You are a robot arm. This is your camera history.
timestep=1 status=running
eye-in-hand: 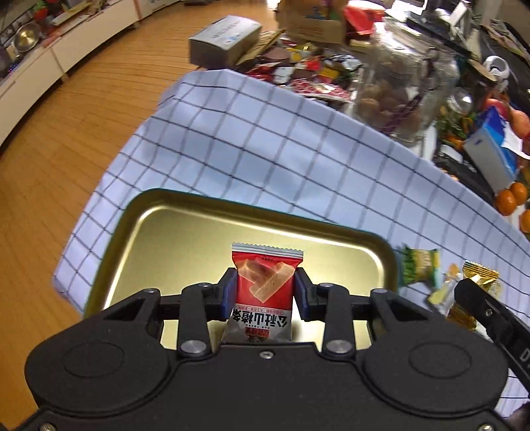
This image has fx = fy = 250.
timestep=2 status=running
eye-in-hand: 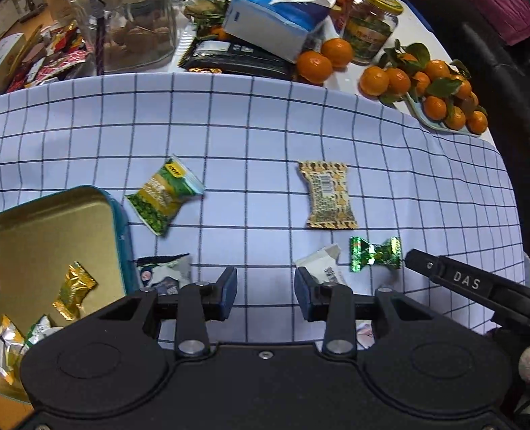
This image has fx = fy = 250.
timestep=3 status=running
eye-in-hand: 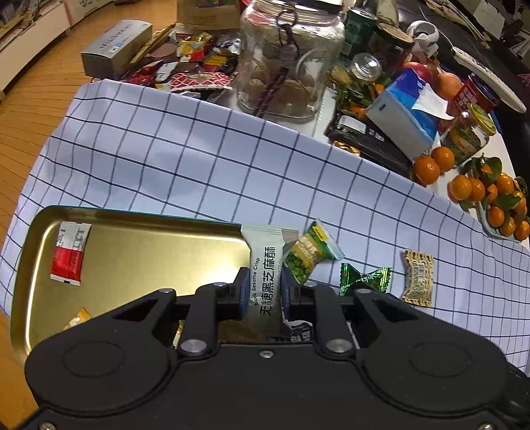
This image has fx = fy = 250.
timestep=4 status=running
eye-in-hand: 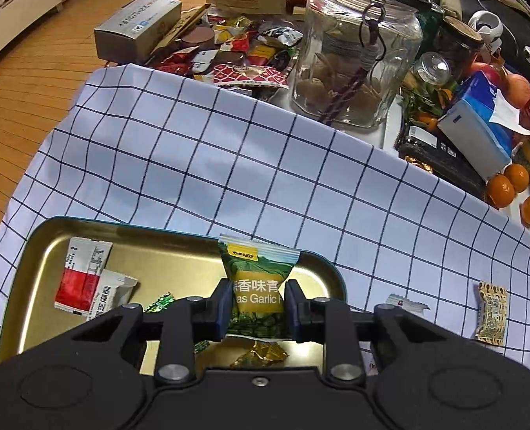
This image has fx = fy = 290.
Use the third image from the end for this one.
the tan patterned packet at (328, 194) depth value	23 centimeters
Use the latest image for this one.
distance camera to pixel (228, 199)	28 centimeters
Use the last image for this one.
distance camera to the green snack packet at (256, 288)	14 centimeters
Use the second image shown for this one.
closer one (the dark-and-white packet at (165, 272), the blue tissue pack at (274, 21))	the dark-and-white packet
